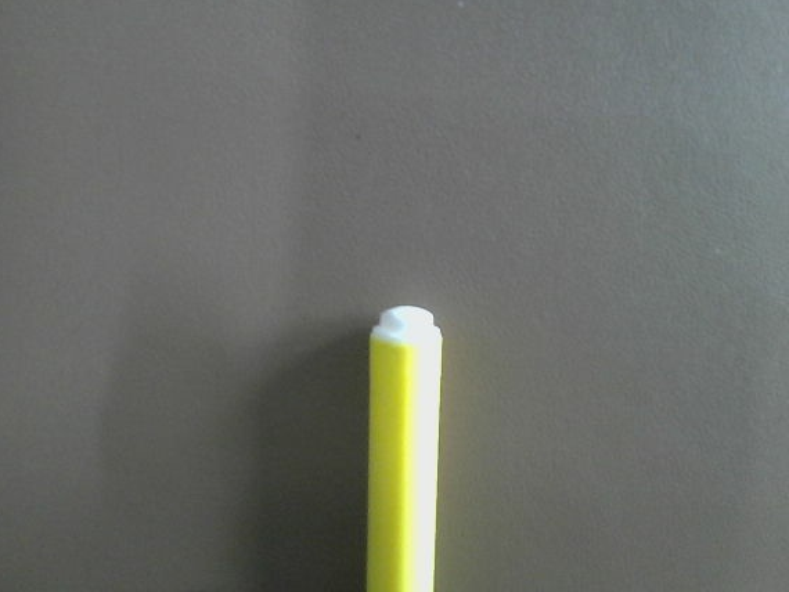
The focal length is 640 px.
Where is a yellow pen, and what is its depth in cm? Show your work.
Position in the image: (406, 339)
Edge pixels: (370, 448), (436, 449)
Span in pixels = √((436 − 370)² + (449 − 448)²) = 66 px
Real span ≈ 1.5 cm
Distance = focal length × real span / span in pixels = 640 × 1.5 / 66 = 14.5 cm
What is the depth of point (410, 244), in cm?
15.1
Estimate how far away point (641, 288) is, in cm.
15.2
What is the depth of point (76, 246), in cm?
15.1
